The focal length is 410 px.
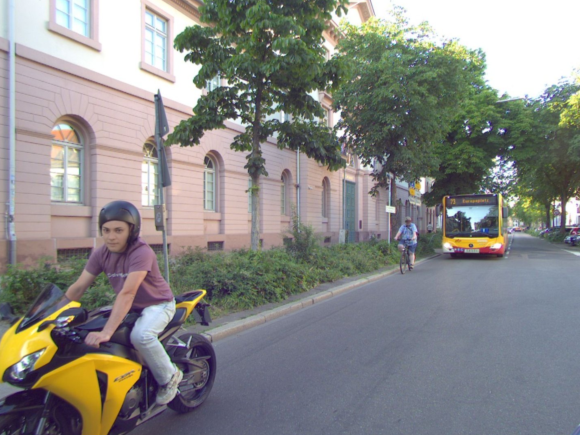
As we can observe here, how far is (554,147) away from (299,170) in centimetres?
2021

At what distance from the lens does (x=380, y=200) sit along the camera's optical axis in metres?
35.3

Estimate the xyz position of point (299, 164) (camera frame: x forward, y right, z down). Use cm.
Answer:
(2279, 52, -285)

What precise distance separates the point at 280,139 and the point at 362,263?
5.08m

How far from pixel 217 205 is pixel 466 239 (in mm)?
11326

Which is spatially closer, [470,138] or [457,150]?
[457,150]

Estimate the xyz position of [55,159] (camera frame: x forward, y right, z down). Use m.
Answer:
(11.03, -6.57, -1.56)

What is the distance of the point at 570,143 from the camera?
30097 mm

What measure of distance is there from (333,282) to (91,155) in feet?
25.8

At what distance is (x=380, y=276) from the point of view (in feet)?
41.0

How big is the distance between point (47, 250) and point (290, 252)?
23.4ft

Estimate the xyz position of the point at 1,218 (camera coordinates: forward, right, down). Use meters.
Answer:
(9.33, -6.91, 0.03)

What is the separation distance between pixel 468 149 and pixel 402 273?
21022mm

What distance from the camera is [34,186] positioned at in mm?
10057

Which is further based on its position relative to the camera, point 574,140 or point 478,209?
point 574,140

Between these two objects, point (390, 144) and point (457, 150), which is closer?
point (390, 144)

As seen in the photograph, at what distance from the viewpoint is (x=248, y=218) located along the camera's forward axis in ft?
60.8

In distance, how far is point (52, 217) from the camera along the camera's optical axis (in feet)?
34.9

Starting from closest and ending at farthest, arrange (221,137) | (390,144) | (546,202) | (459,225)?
(221,137) → (390,144) → (459,225) → (546,202)

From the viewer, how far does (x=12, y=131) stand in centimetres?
946

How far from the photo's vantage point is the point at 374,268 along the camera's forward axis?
13.3 metres

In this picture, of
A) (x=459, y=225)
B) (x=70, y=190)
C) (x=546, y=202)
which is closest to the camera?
(x=70, y=190)

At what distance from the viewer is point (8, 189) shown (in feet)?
31.1
